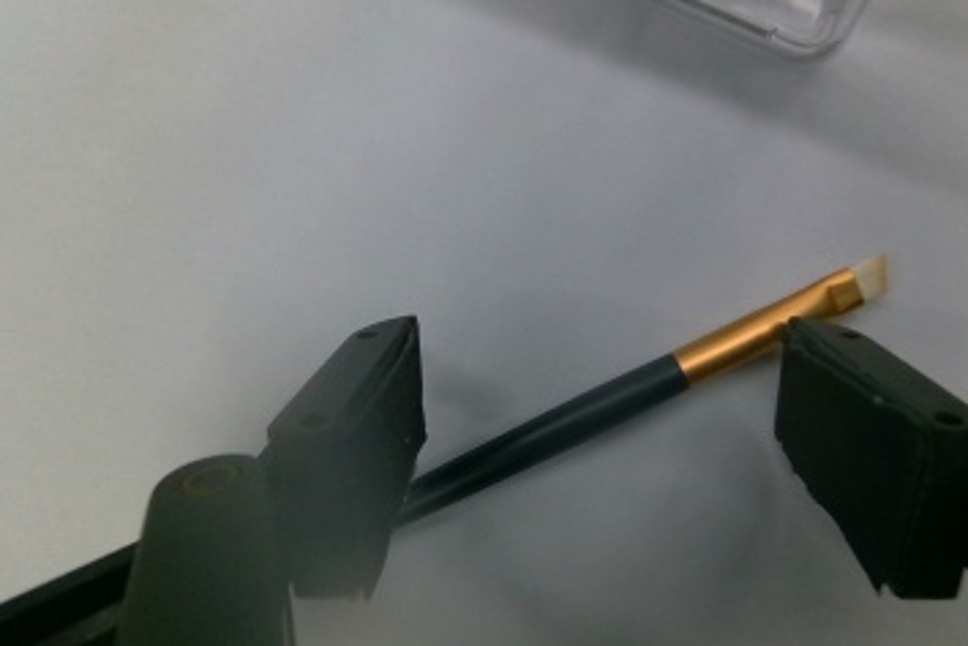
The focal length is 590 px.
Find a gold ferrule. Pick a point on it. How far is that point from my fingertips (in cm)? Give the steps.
Where the fingertips would meet: pixel (596, 351), depth ≈ 11.2 cm
Gold ferrule: pixel (732, 344), depth ≈ 10.6 cm
Forward = object depth - fingertip depth = 10.6 - 11.2 = -0.6 cm
Right of the fingertips ≈ 2.4 cm
Down from the fingertips ≈ -0.2 cm
Total distance = sqrt(forward^2 + right^2 + down^2) = sqrt((-0.6)^2 + 2.4^2 + (-0.2)^2) = 2.5 cm
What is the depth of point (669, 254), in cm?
11.6
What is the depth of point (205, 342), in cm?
12.3
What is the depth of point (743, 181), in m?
0.12
